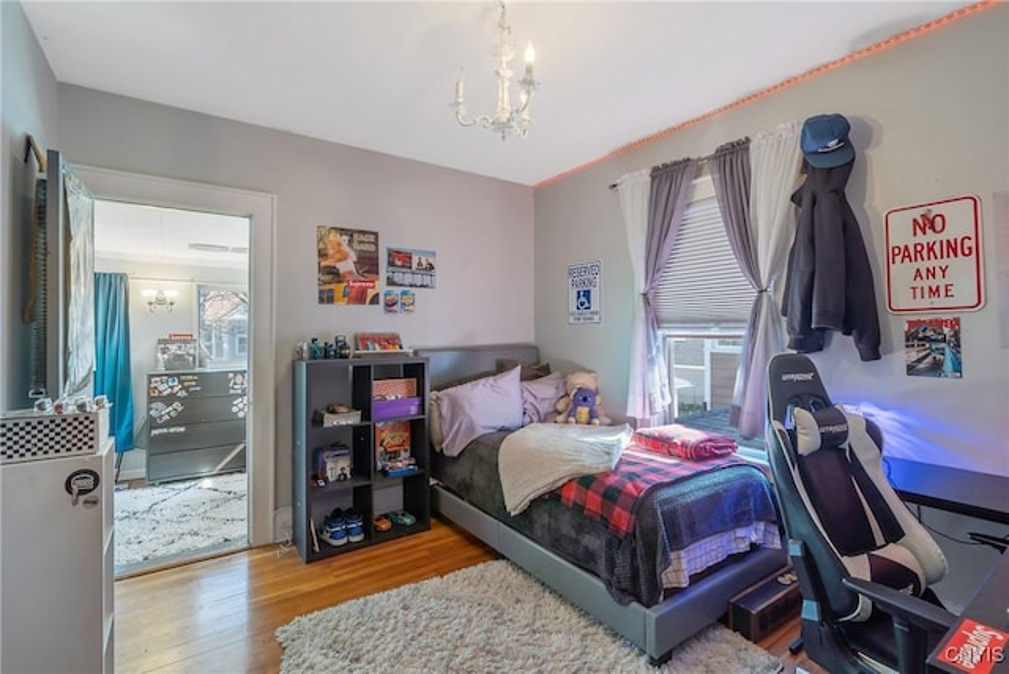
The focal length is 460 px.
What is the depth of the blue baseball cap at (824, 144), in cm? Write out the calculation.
Edge pixels: (799, 146), (854, 146)
Real span ≈ 24.3 cm
Span in pixels = 854 − 799 = 55 px
Distance = focal length × real span ÷ span in pixels = 460 × 24.3 ÷ 55 = 203.2 cm
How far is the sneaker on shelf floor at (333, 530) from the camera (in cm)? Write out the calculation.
Edge pixels: (336, 508), (336, 547)
Real span ≈ 23.5 cm
Span in pixels = 547 − 508 = 39 px
Distance = focal length × real span ÷ span in pixels = 460 × 23.5 ÷ 39 = 277.2 cm
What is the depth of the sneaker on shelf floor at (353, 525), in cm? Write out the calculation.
Edge pixels: (351, 508), (357, 542)
Real span ≈ 21.6 cm
Span in pixels = √((357 − 351)² + (542 − 508)²) = 35 px
Distance = focal length × real span ÷ span in pixels = 460 × 21.6 ÷ 35 = 283.9 cm
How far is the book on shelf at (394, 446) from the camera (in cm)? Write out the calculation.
Edge pixels: (394, 421), (394, 470)
Real span ≈ 33.4 cm
Span in pixels = 470 − 421 = 49 px
Distance = focal length × real span ÷ span in pixels = 460 × 33.4 ÷ 49 = 313.6 cm
